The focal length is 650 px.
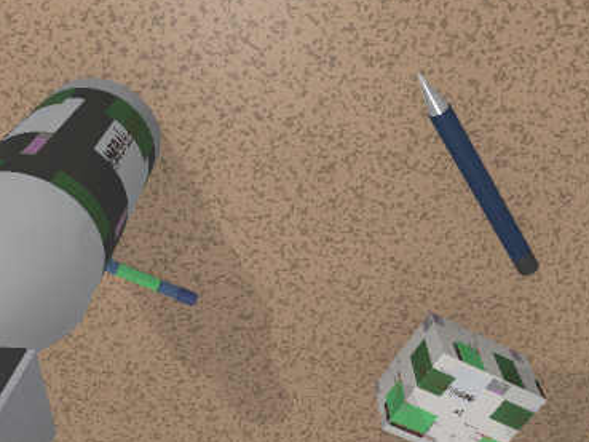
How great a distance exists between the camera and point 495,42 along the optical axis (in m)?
0.290

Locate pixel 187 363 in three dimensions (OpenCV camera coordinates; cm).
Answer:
(-6.0, 8.0, 37.7)

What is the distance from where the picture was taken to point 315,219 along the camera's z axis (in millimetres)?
334

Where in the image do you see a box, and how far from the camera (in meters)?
(457,393), 0.342 meters

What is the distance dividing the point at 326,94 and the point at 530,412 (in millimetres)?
200

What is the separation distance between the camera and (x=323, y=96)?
0.302 metres

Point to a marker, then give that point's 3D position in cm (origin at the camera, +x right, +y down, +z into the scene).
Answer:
(479, 179), at (8.9, -2.0, 31.1)

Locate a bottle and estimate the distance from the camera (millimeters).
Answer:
(7, 249), 184 millimeters

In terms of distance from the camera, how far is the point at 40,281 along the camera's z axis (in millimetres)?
188

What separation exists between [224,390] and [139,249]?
0.103m

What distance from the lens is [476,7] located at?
283 millimetres

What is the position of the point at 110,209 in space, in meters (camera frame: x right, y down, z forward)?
(-0.064, -0.004, 0.231)

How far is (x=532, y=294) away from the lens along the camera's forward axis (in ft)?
1.170

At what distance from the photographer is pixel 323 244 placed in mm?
341

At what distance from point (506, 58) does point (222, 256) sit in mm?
171

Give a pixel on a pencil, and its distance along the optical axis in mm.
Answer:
(152, 283), 343 mm

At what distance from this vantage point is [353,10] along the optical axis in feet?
0.929
